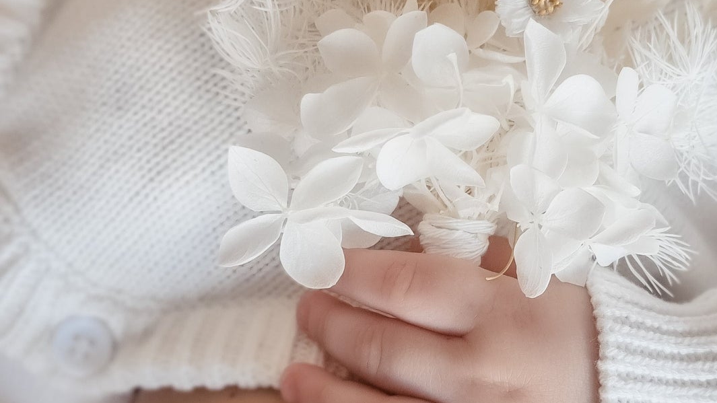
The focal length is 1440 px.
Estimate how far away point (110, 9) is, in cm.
30.8
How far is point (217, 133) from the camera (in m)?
0.297
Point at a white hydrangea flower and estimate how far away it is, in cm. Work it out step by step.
Position in the image: (299, 214)
Edge pixels: (233, 196), (411, 232)
Size in pixels = sqrt((411 - 233)^2 + (232 - 196)^2) = 182 px
Real size ≈ 3.1 cm
Depth = focal length * real size / size in pixels = 1440 * 3.1 / 182 = 24.5 cm
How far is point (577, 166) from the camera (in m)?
0.241
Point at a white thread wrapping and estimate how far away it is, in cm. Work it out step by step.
Position in the image: (455, 235)
Edge pixels: (419, 233), (495, 233)
Size in pixels = 495 - 419 = 76 px
Real size ≈ 1.4 cm
Depth = focal length * real size / size in pixels = 1440 * 1.4 / 76 = 26.5 cm
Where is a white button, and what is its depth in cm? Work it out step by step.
Position in the image: (83, 345)
Edge pixels: (52, 340), (114, 350)
Size in pixels = sqrt((114 - 52)^2 + (350 - 340)^2) = 63 px
Real size ≈ 1.3 cm
Depth = focal length * real size / size in pixels = 1440 * 1.3 / 63 = 29.7 cm
